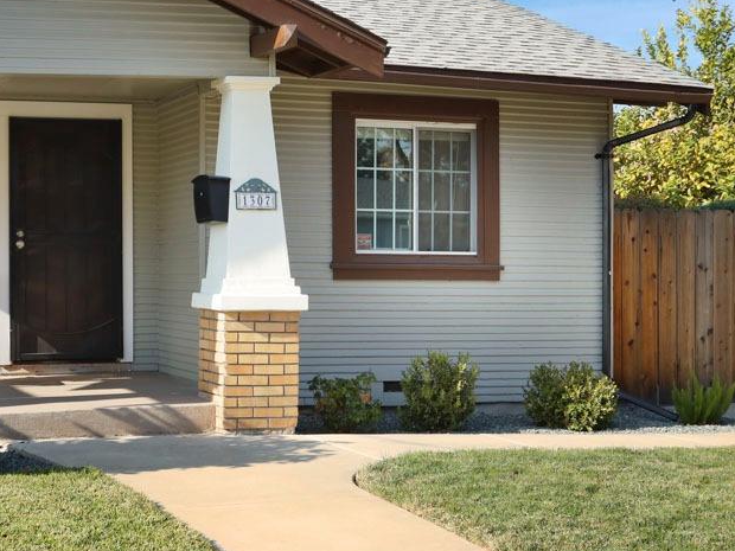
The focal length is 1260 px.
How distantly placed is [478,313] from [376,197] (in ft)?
4.54

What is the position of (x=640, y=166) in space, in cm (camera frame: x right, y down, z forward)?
(384, -156, 1889)

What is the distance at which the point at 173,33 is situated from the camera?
8514 millimetres

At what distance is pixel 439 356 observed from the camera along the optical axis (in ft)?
32.7

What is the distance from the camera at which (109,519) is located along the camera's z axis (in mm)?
5713

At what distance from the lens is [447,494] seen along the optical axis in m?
6.74

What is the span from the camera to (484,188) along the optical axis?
11.5m

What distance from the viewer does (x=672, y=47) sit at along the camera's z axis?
68.9ft

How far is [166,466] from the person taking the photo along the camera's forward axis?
7378 mm

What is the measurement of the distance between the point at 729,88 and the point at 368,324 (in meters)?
11.0

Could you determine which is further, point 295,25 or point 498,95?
point 498,95

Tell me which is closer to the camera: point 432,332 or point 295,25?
point 295,25

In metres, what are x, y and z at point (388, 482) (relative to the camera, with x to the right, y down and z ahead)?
(0.11, 1.15, 7.11)

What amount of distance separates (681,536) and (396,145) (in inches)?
230

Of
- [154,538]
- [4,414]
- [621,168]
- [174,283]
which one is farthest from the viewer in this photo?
[621,168]

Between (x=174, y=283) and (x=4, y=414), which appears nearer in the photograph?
(x=4, y=414)

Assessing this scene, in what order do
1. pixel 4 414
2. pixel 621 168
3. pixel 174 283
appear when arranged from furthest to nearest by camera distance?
1. pixel 621 168
2. pixel 174 283
3. pixel 4 414

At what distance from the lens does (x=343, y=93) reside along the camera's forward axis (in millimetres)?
10875

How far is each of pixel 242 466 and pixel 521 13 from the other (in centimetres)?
713

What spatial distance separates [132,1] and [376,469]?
353cm

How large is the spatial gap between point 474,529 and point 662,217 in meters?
6.67

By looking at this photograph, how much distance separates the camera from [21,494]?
6.12 m

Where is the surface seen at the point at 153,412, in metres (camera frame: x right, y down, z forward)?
(-1.47, 0.95, 8.57)
